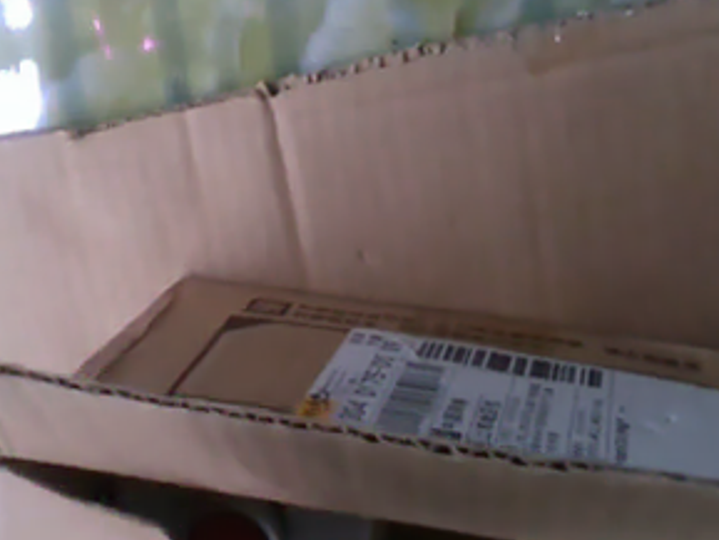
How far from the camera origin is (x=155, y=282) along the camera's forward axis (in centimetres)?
38.4

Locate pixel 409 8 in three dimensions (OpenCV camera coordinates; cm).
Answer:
(1.5, -7.9, 35.0)

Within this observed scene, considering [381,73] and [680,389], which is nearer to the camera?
[680,389]

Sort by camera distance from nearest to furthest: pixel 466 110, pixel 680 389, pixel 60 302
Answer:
pixel 680 389
pixel 466 110
pixel 60 302

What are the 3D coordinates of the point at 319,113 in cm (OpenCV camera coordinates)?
(-1.3, -4.9, 35.9)

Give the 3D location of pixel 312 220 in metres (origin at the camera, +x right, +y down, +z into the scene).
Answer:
(-0.015, -0.016, 0.368)

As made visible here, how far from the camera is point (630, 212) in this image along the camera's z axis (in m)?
0.349

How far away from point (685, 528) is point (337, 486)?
0.213 ft

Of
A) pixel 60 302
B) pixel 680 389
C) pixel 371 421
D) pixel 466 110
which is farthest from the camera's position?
pixel 60 302

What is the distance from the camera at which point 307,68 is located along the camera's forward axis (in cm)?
36.1

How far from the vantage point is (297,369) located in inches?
11.96

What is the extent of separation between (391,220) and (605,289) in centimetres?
6.9

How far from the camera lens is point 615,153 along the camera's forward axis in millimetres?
346

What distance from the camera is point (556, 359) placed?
320 mm

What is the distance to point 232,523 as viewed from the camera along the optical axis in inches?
11.61

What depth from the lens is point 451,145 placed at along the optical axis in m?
0.354

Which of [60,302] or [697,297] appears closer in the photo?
[697,297]

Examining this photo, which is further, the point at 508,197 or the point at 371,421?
the point at 508,197

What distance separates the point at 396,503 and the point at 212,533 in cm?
8.8

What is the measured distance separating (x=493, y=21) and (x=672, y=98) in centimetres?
5.6

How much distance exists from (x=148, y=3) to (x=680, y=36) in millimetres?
162

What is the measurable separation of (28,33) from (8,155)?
4.2cm

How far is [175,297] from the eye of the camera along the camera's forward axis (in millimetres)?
365
